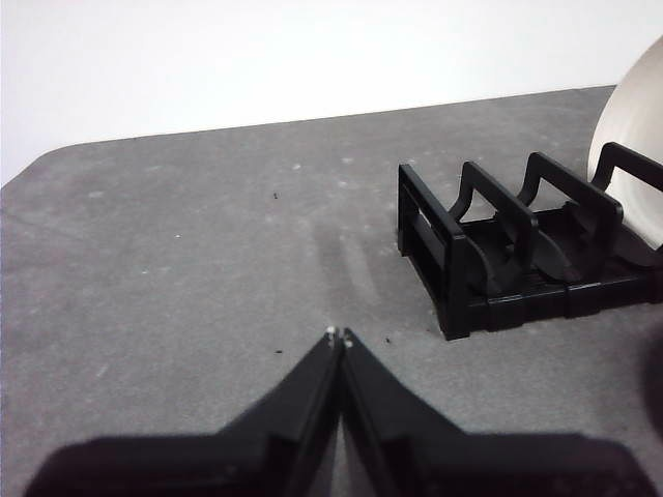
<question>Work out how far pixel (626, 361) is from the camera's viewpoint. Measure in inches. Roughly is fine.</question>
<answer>11</answer>
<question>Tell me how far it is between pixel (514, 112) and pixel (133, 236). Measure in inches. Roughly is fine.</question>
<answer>22</answer>
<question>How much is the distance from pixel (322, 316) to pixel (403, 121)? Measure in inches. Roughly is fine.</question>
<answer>18</answer>
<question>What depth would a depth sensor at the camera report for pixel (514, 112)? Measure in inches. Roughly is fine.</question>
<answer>28</answer>
